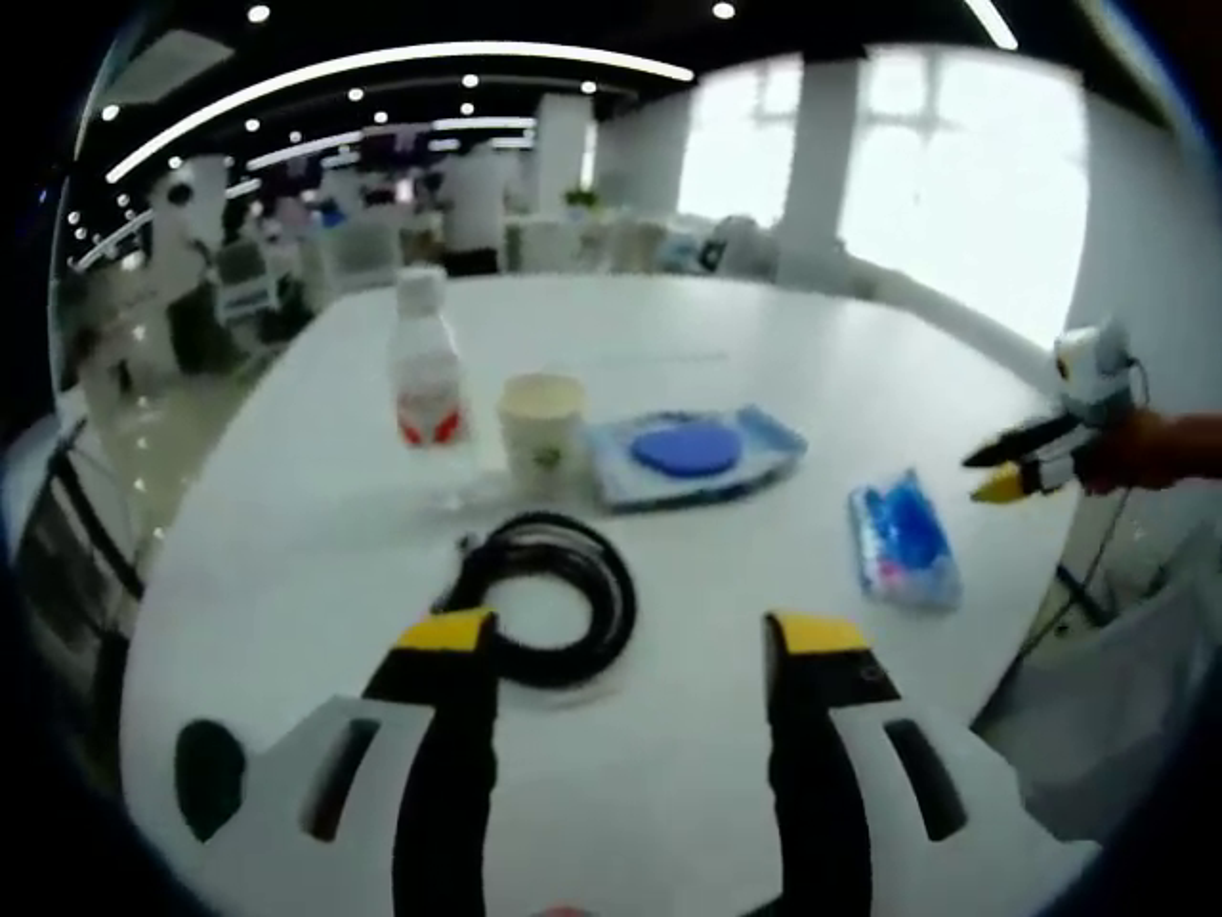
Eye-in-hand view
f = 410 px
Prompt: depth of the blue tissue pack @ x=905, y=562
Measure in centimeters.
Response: roughly 25.5 cm

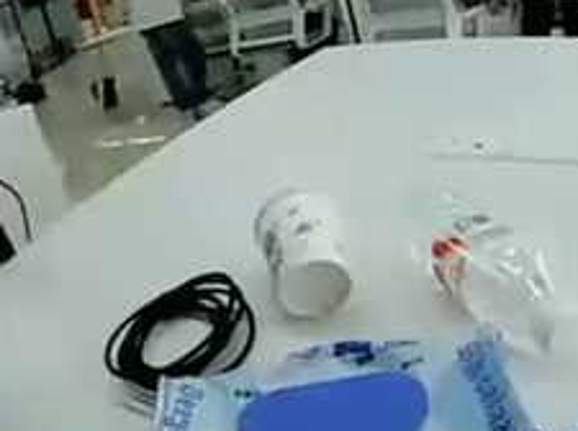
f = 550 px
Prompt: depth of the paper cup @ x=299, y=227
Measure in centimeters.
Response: roughly 38.6 cm

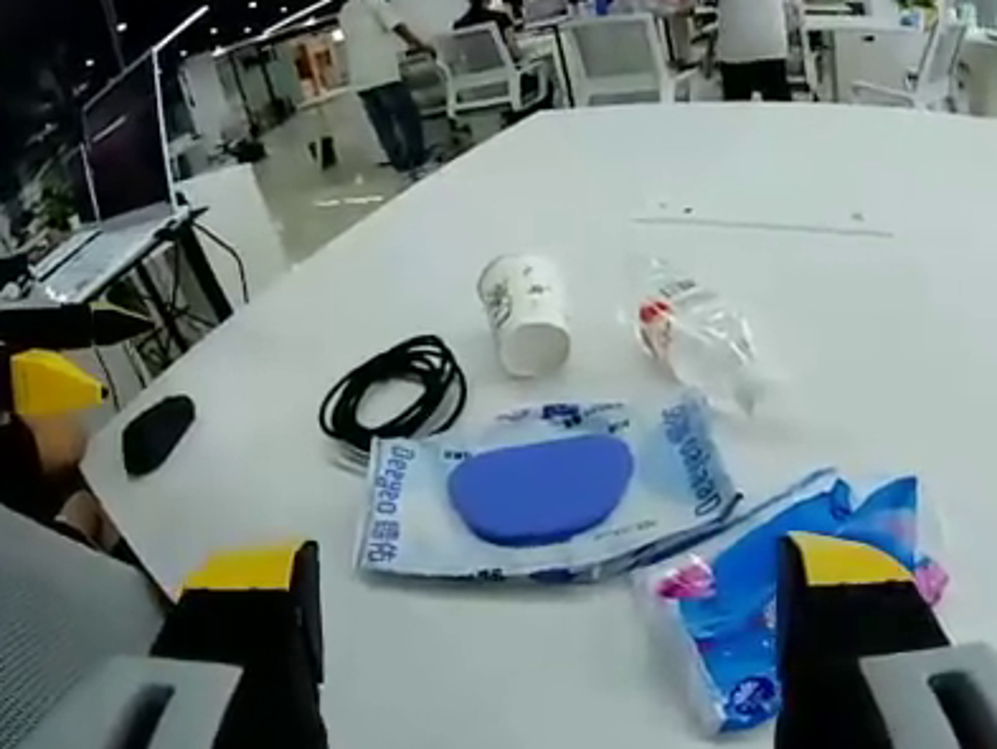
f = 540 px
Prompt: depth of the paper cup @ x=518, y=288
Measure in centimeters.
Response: roughly 39.0 cm

